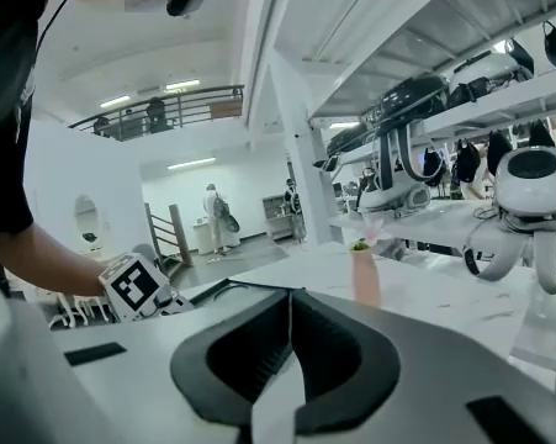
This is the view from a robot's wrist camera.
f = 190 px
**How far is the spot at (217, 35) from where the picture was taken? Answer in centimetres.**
358.2

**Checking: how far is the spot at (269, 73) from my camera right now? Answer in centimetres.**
169.7

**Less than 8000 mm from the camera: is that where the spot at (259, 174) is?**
yes

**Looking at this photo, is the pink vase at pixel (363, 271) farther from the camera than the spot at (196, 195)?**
no

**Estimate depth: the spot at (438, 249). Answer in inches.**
48.2

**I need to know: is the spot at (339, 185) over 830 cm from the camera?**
no

